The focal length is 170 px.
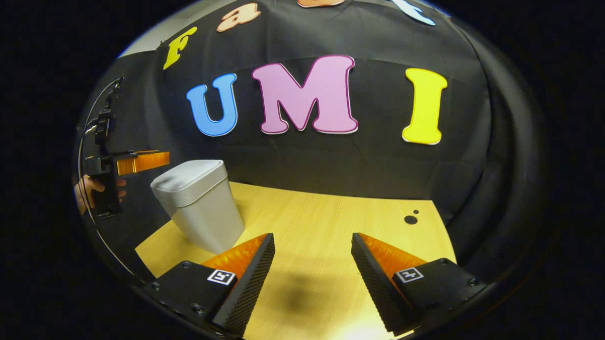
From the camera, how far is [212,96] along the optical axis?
1.877 ft

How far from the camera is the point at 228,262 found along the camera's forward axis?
0.285 feet

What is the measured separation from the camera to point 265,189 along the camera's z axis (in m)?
0.80

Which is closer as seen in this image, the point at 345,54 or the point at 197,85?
the point at 345,54

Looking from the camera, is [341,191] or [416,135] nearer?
[416,135]

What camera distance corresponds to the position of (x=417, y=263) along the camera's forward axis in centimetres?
7.1

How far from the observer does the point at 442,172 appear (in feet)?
1.53

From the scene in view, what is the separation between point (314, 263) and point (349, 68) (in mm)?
680

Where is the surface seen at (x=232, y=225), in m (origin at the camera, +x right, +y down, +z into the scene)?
(-0.233, 0.206, 0.472)

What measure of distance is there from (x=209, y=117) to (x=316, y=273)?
32.34 inches

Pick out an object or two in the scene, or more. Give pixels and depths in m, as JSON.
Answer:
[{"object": "garbage bin", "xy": [203, 214], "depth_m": 0.351}, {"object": "table", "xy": [333, 229], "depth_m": 0.517}, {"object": "lid", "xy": [187, 176], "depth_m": 0.346}]

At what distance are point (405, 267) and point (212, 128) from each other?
0.84m

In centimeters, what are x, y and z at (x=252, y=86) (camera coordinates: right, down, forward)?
(-18.9, -36.2, 51.6)

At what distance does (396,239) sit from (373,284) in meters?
0.48

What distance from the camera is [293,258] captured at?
16.08 inches

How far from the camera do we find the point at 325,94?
47.2 cm

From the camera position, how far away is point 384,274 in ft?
0.23

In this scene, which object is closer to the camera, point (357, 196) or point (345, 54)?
point (345, 54)
